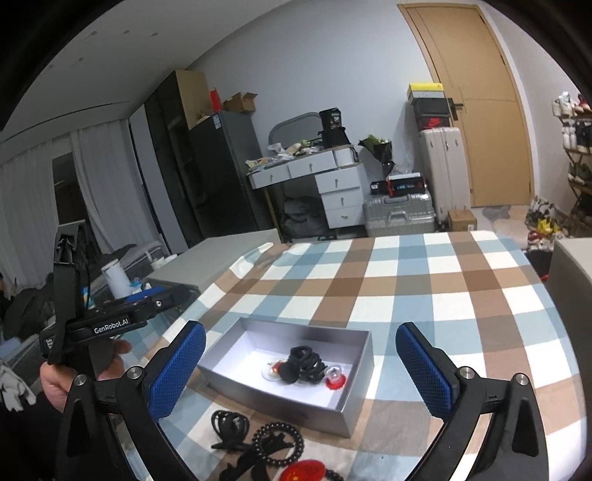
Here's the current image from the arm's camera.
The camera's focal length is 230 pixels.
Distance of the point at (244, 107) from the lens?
75.7 inches
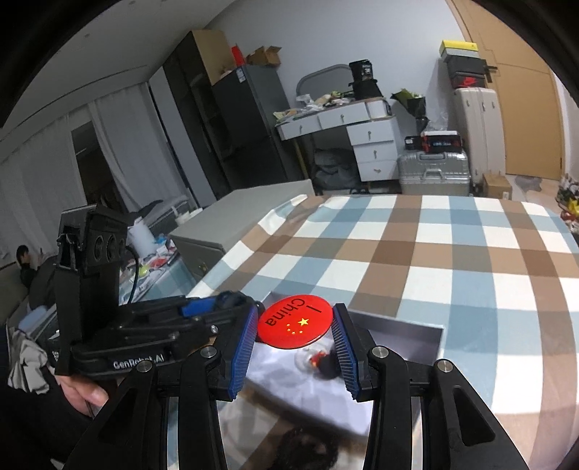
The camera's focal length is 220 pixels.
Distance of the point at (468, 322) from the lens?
7.1 inches
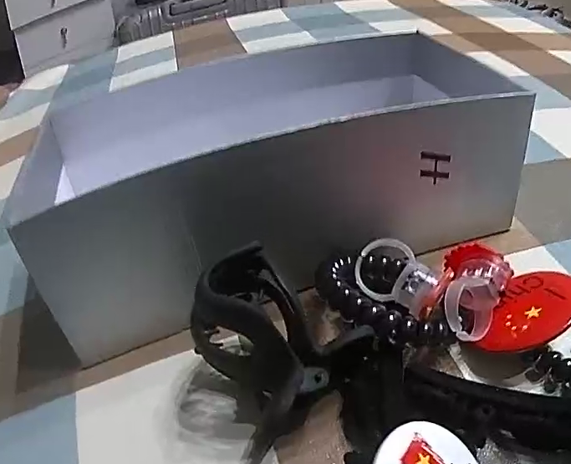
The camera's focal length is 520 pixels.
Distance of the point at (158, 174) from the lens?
6.1 inches
